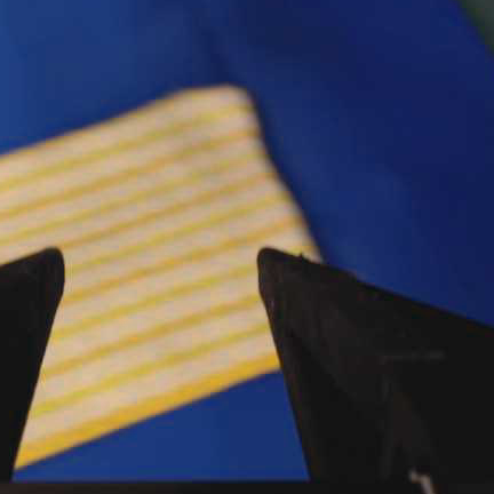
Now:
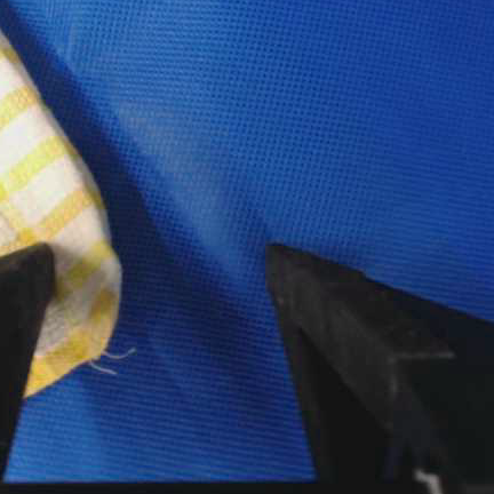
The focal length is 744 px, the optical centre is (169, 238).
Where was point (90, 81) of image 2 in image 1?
[323, 218]
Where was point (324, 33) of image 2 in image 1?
[455, 219]
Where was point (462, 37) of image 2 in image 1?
out of view
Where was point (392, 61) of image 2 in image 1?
[492, 240]
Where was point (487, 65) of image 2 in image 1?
out of view
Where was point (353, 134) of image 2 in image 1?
[467, 273]
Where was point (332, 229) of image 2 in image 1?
hidden
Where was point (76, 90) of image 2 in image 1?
[314, 221]
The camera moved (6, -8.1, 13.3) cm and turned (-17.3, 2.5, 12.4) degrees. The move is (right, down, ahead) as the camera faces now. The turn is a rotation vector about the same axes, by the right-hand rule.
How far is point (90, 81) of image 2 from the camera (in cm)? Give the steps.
Same point in image 1: (323, 218)
Lens distortion: small
Corrected for the turn = (323, 218) rotated by (17.3, -2.5, -12.4) degrees = (264, -45)
Disparity in x = 264 - 90 = 174 px
Pixels from centre = 264 - 169 = 95 px
Depth = (focal length × move right - pixels from centre × move ahead) / disparity = (744 × 6 - 95 × 13.3) / 174 = (4464 - 1263.5) / 174 = 3200.5 / 174 = 18.4 cm
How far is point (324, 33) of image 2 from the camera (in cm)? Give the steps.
Same point in image 1: (455, 219)
Lens distortion: small
Corrected for the turn = (455, 219) rotated by (17.3, -2.5, -12.4) degrees = (400, -73)
Disparity in y = -73 - 33 = -106 px
Pixels from centre = -73 - 238 = -311 px
Depth = (focal length × move down - pixels from centre × move ahead) / disparity = (744 × (-8.1) - (-311) × 13.3) / (-106) = (-6026.4 - (-4136.3)) / (-106) = -1890.1 / (-106) = 17.8 cm
